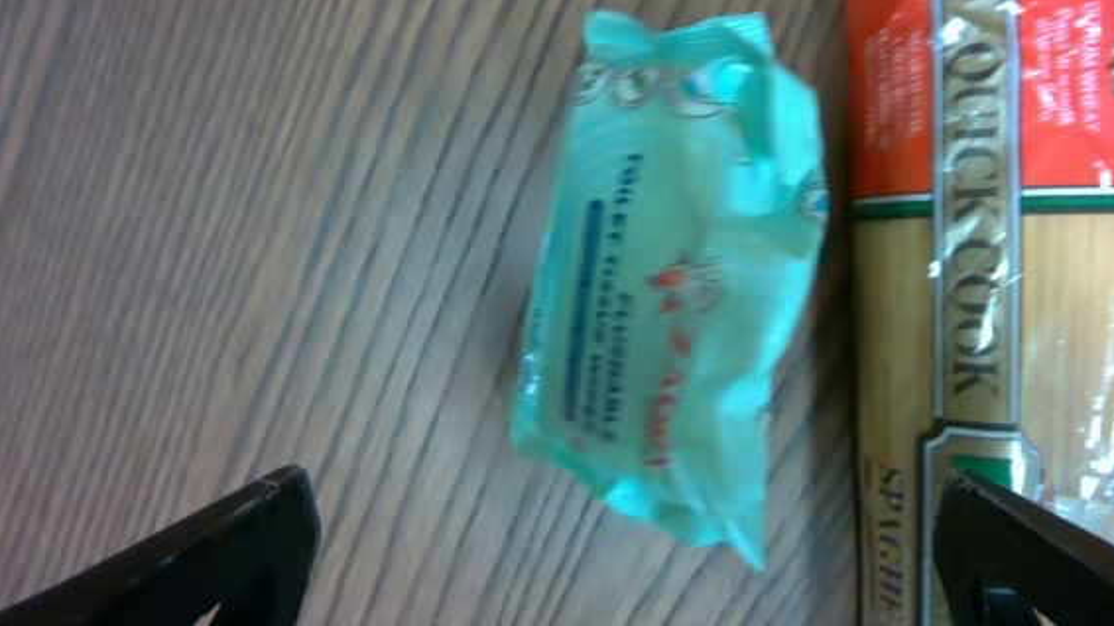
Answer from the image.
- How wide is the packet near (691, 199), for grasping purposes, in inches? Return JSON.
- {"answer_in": 2.3}
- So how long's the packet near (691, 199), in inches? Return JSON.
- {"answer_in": 4.2}
